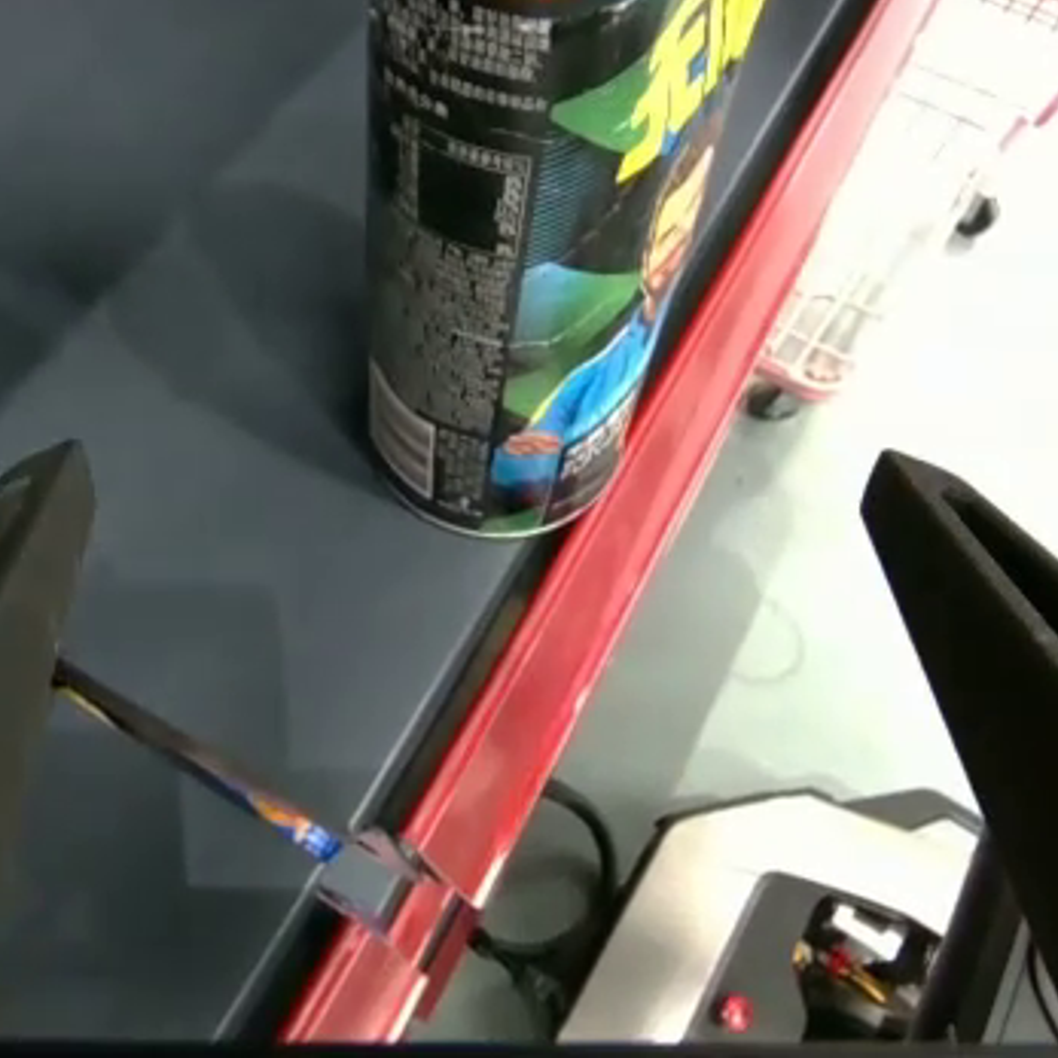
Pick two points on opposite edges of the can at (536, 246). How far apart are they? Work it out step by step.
Real size ≈ 6.4 cm
Endpoints: (370, 244), (693, 249)
Size in pixels = √((693 - 370)² + (249 - 244)²) = 323 px
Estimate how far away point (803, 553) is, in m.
1.271
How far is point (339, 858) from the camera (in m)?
0.219
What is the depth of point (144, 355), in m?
0.279
